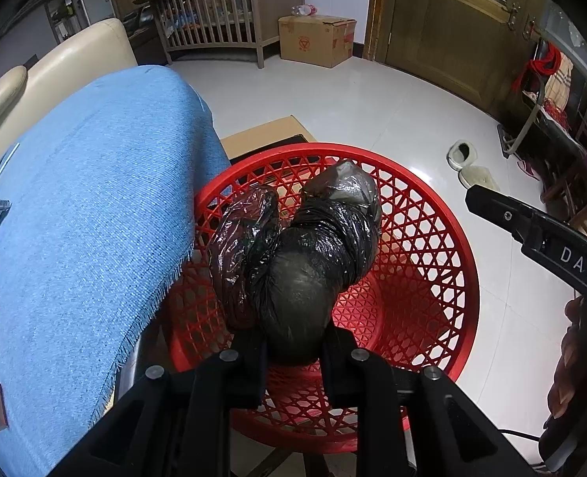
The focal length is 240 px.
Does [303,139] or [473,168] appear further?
[473,168]

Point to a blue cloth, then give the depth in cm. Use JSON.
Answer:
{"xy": [94, 214], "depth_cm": 13.3}

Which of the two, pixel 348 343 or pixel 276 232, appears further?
pixel 276 232

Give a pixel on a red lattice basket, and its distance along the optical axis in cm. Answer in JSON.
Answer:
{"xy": [428, 230], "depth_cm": 21.0}

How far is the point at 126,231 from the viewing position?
124 mm

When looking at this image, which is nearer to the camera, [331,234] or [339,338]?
[339,338]

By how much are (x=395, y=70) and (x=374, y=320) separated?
2088 millimetres

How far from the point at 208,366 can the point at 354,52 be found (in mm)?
2302

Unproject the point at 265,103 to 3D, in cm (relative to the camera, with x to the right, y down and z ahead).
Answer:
(-15.7, -77.1, 121.7)

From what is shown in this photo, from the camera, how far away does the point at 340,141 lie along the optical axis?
1043mm

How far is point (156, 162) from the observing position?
0.495ft

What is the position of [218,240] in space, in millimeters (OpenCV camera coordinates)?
(-35, 1, 111)

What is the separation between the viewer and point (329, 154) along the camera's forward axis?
220 mm

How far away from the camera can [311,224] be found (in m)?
0.122

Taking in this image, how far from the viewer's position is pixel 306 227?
0.392ft

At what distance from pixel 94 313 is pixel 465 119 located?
1.929m

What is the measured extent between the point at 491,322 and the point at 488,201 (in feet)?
2.818

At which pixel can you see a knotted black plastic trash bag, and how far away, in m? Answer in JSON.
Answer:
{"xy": [302, 261], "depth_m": 0.101}

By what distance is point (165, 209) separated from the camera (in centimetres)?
13.2

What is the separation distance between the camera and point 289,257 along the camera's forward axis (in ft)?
0.335
